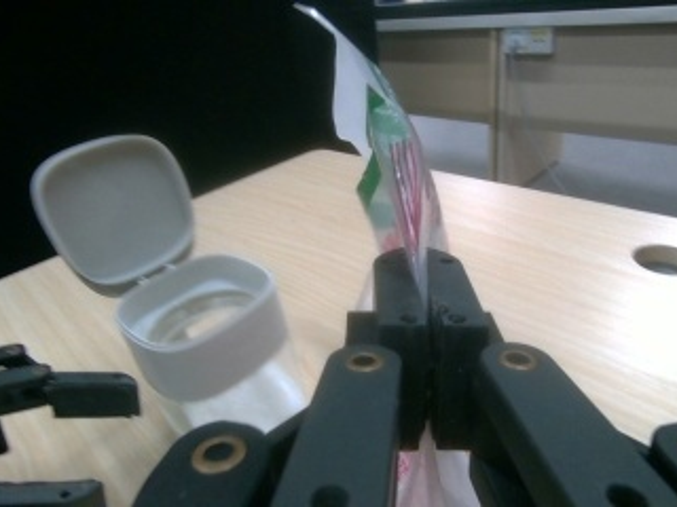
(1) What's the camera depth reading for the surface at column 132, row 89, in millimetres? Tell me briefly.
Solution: About 763 mm from the camera.
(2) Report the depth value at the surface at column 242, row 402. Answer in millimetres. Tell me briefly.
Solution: Somewhere near 245 mm.
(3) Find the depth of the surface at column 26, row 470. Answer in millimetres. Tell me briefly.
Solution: I'd estimate 294 mm.
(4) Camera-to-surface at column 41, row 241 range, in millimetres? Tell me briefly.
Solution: Close to 738 mm.
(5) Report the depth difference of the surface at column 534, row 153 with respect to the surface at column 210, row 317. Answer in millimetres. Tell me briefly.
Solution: 1621 mm behind.
